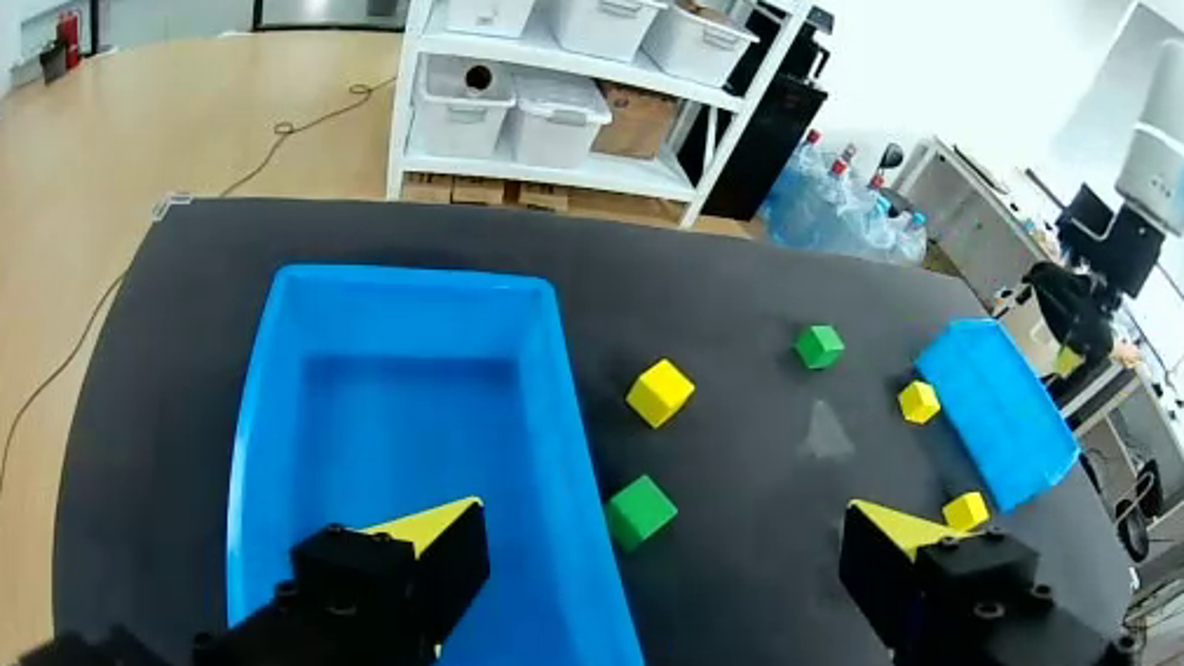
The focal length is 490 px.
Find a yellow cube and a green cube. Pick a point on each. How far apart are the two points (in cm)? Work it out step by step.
Yellow cube: at (664, 388), depth ≈ 33.0 cm
Green cube: at (636, 510), depth ≈ 26.8 cm
Gap across the image ≈ 6.5 cm
Depth gap = 33.0 − 26.8 = 6.2 cm
Straight-line distance = √(gap across the image² + depth gap²) = √(6.5² + 6.2²) = 9.0 cm
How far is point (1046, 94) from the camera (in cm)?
234.6
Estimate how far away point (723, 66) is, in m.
1.445
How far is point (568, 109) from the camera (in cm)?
140.6
